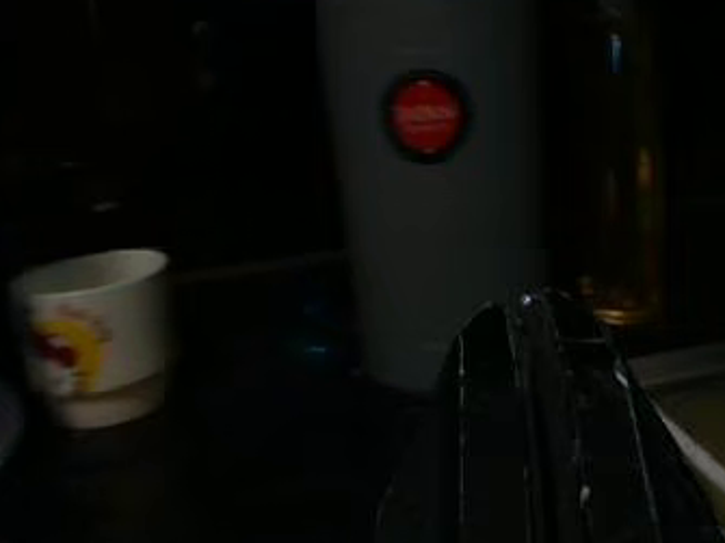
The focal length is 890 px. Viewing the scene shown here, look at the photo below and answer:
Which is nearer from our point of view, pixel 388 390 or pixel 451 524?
pixel 451 524

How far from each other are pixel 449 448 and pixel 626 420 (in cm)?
1.7

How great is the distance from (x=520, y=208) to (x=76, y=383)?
0.830ft

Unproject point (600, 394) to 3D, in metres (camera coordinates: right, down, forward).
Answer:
(0.023, 0.012, 0.082)

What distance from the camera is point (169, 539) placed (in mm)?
397

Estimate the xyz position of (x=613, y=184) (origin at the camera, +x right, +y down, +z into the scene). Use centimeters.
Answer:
(15.6, -5.4, 52.6)

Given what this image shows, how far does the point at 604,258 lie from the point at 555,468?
19.44 inches

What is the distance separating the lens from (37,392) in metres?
0.51

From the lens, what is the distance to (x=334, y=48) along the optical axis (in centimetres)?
44.7

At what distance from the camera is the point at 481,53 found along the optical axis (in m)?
0.43

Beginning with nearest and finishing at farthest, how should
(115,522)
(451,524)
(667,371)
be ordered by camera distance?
(451,524) < (115,522) < (667,371)

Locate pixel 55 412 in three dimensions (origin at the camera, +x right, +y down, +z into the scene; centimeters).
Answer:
(-16.6, 7.5, 50.3)

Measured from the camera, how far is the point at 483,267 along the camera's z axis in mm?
463

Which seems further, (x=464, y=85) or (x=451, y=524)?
(x=464, y=85)

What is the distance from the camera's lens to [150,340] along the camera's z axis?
495 millimetres

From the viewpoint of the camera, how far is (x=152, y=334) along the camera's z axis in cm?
49.6

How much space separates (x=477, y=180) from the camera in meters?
0.45

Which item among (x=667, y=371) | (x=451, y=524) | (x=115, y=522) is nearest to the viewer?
(x=451, y=524)

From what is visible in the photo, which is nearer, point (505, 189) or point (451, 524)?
point (451, 524)

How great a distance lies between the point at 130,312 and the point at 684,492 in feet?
1.43

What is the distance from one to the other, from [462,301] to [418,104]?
0.11 m

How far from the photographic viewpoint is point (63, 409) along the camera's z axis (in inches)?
19.58

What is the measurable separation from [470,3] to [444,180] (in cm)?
9.0
